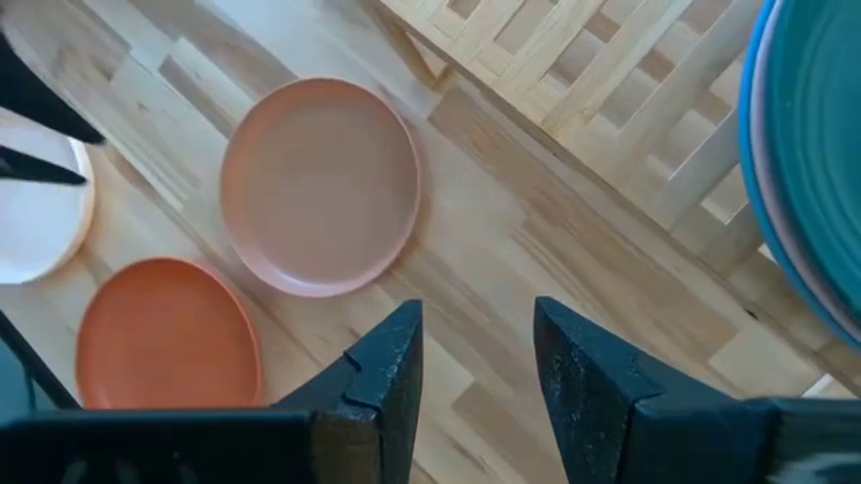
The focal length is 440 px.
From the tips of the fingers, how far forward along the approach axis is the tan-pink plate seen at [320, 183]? Around 28.5 centimetres forward.
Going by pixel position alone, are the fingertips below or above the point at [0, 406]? The fingertips appear above the point at [0, 406] in the picture.
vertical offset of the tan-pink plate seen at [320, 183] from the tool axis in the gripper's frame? Move 3.0 centimetres down.
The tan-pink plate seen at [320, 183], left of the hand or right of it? I'm going with left.
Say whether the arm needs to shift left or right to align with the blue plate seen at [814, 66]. Right, that's it.
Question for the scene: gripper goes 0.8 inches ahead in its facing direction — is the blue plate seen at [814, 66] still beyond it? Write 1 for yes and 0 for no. 1
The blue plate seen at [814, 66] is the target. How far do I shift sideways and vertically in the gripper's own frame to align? Shift 10.3 centimetres right and 6.0 centimetres up.
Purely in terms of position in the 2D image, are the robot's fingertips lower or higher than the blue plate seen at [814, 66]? In the 2D image, the robot's fingertips appear lower than the blue plate seen at [814, 66].
